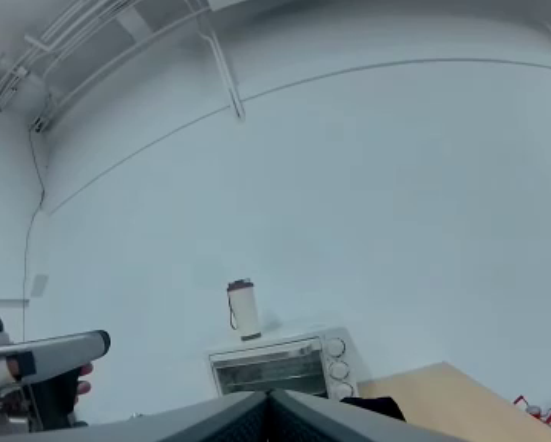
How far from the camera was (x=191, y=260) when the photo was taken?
105.0 cm

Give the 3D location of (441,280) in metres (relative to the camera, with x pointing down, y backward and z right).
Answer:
(0.202, -0.795, 0.663)

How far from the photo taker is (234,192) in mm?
1091

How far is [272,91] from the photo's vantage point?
1211 millimetres

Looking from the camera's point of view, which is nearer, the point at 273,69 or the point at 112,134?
the point at 273,69

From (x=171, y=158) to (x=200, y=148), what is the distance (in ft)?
0.601

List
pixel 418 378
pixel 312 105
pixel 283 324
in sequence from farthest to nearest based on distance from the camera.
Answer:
1. pixel 312 105
2. pixel 283 324
3. pixel 418 378

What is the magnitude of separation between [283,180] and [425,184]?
2.009ft

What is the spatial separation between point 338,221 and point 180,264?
0.752m

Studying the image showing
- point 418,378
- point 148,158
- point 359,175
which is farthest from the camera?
point 148,158

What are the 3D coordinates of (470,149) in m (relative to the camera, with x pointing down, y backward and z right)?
(-0.376, -0.916, 0.883)

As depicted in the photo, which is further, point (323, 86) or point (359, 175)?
point (323, 86)

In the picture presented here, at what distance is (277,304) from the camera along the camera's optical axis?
906 mm

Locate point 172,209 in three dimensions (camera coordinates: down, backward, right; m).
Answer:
(-0.073, -1.150, -0.522)

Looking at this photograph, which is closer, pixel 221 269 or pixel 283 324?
pixel 283 324

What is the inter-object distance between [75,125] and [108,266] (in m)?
1.396

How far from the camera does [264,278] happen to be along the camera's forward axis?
3.113ft

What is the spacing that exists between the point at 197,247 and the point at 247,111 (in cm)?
74.4

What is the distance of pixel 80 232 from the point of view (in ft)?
4.282

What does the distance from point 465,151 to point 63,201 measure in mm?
2517

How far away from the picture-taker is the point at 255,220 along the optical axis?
1029 millimetres

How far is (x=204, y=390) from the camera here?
86.3 cm

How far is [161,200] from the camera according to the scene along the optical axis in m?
1.182
